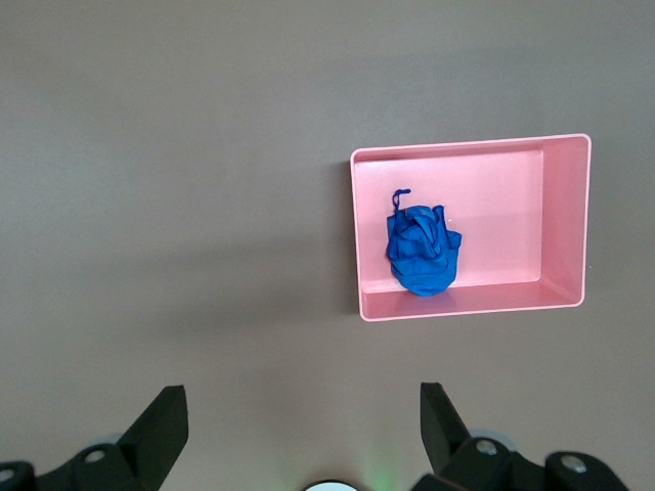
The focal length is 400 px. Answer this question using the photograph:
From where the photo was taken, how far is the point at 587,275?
2.133 ft

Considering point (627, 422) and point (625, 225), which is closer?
point (625, 225)

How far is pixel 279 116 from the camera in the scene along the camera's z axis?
0.604m

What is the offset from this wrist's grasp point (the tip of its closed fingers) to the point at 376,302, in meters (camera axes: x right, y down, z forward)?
(0.084, 0.027, 0.461)

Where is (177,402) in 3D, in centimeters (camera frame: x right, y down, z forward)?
(-5.5, 5.6, 14.1)

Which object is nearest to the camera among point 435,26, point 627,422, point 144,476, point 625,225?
point 144,476

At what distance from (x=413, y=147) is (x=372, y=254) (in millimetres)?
193

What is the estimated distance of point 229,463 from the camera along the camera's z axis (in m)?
0.718

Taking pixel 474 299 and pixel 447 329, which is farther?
pixel 447 329

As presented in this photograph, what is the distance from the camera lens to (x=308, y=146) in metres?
0.613

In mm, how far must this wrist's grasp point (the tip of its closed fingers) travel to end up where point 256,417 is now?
601

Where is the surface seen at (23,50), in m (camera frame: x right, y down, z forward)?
(-0.458, -0.294, 0.587)

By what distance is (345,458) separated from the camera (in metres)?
0.715

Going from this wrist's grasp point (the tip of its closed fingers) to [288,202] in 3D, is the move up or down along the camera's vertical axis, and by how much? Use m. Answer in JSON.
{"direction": "up", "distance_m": 0.131}

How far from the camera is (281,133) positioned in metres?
0.609

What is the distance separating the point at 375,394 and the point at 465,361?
166 mm

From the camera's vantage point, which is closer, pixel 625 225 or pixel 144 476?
pixel 144 476

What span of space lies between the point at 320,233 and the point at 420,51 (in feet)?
1.025

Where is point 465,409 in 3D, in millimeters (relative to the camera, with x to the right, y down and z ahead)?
(239, 288, 697)

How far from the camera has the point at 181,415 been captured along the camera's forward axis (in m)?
0.147

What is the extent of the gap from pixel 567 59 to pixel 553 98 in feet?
0.189

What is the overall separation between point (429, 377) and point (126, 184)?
1.956 ft

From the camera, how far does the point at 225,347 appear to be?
0.675m

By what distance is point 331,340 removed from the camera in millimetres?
673

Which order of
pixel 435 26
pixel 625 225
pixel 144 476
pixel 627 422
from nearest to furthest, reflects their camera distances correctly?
pixel 144 476 < pixel 435 26 < pixel 625 225 < pixel 627 422

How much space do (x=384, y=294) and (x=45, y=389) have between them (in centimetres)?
61.6

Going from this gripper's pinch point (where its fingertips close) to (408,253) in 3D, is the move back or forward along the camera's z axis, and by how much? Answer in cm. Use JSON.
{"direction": "forward", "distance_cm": 45.8}
